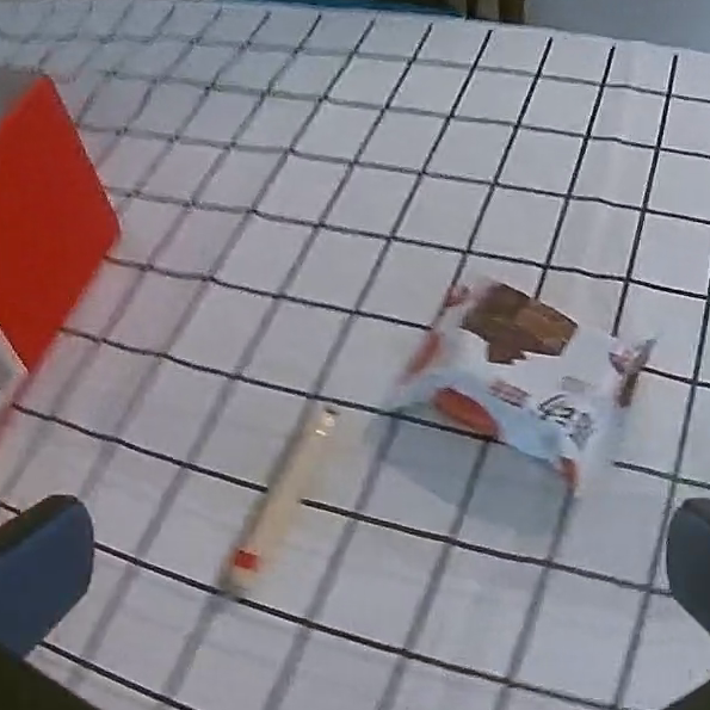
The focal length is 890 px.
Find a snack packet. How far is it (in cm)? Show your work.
Location: (505, 366)
Edge pixels: (493, 437), (553, 307)
Apparent size = sqrt((553 - 493)^2 + (437 - 307)^2) = 143 px
Physical size ≈ 5.6 cm
Depth = focal length * physical size / apparent size = 890 * 5.6 / 143 = 34.9 cm
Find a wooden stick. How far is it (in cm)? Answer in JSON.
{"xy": [279, 506], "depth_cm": 32.9}
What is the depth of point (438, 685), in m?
0.282
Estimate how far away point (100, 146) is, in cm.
50.0
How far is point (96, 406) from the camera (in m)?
0.378
